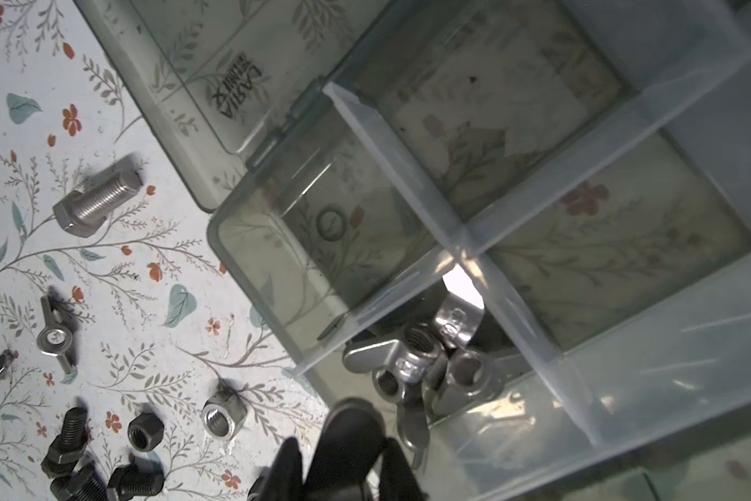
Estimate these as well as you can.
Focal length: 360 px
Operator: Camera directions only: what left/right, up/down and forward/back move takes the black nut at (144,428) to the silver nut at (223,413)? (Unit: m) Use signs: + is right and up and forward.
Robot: 0.063, 0.023, -0.030
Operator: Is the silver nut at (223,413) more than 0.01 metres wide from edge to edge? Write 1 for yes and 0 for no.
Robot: 1
